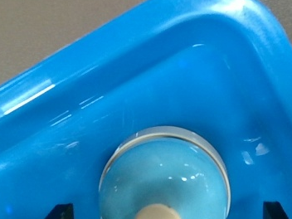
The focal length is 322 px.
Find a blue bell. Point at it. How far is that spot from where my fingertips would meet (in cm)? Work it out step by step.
Where the fingertips would meet: pixel (168, 208), depth: about 16.4 cm
Blue bell: pixel (164, 196), depth: about 13.2 cm
Ahead = object depth - fingertip depth = 13.2 - 16.4 = -3.2 cm
Right of the fingertips: about 0.1 cm
Down from the fingertips: about -1.7 cm
Straight-line distance = sqrt(ahead^2 + right^2 + down^2) = sqrt((-3.2)^2 + 0.1^2 + (-1.7)^2) = 3.6 cm
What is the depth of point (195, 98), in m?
0.161
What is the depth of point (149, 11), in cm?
12.6
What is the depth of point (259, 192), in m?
0.166
